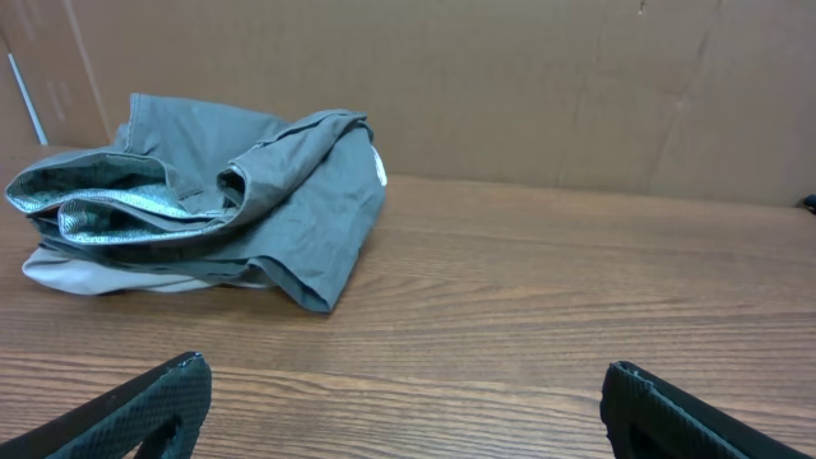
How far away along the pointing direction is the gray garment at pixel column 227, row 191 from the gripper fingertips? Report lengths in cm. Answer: 21.6 cm.
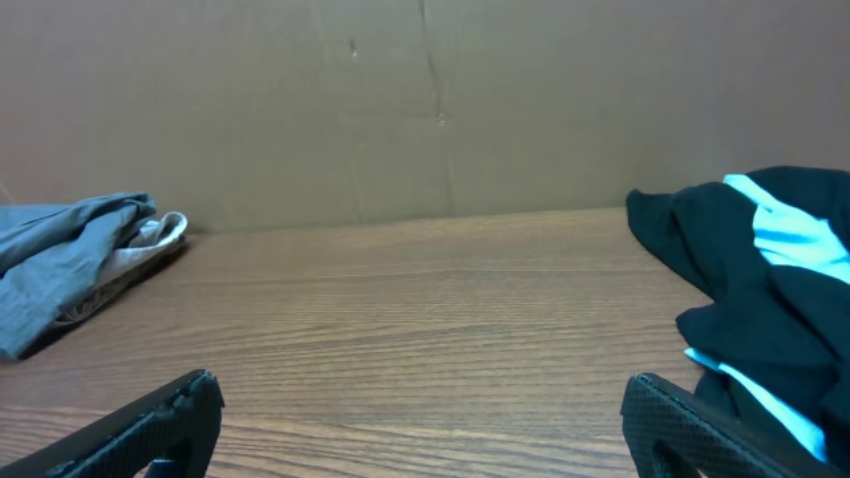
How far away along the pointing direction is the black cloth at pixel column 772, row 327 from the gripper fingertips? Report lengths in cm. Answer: 18.3 cm.
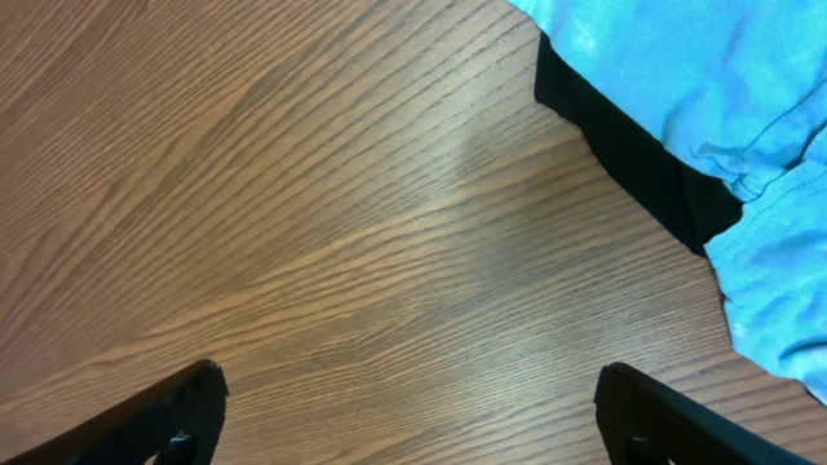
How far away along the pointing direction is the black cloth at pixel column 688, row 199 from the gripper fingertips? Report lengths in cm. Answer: 13.9 cm.
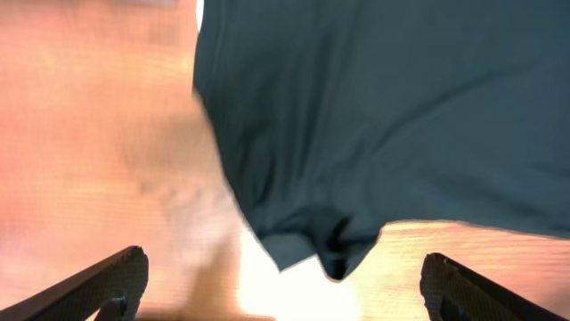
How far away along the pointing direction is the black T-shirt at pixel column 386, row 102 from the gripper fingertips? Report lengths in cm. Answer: 27.5 cm.
